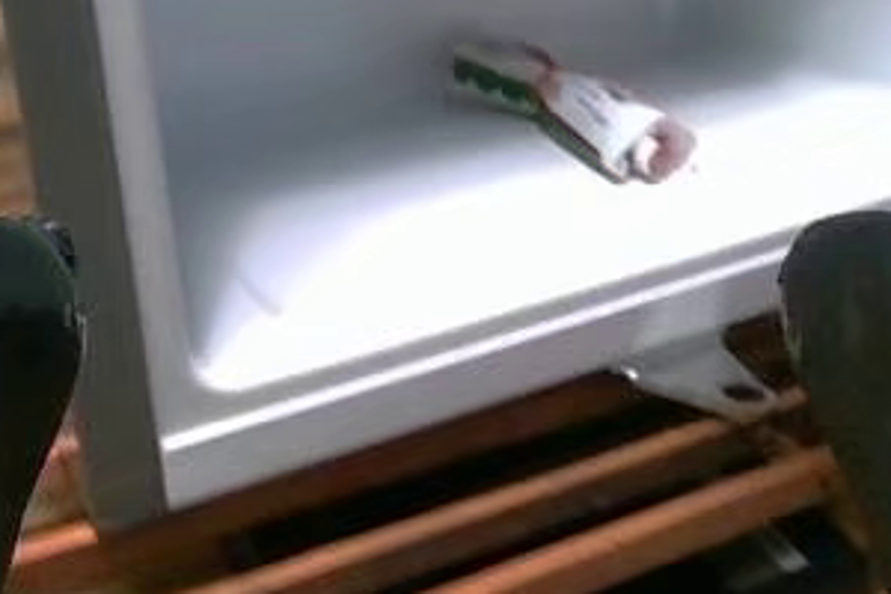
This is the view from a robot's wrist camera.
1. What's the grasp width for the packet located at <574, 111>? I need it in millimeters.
31 mm.
